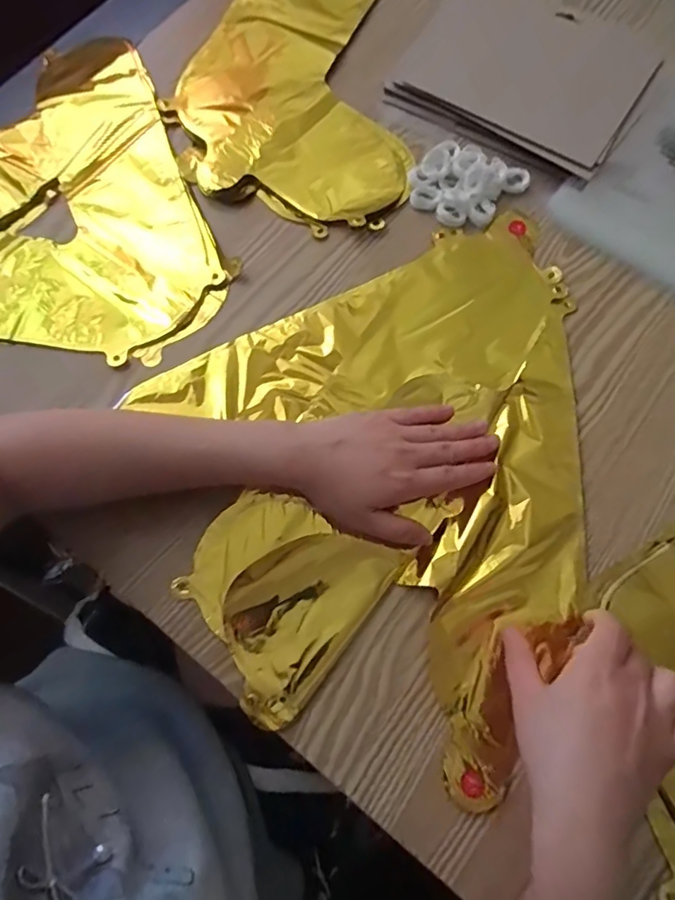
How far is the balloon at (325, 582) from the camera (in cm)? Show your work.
Endpoints: (483, 230), (483, 814)
Physical span ≈ 42.3 cm
Apparent span = 814 - 230 = 584 px
Focal length ≈ 540 px
Depth = focal length × physical span / apparent span = 540 × 42.3 / 584 = 39.1 cm
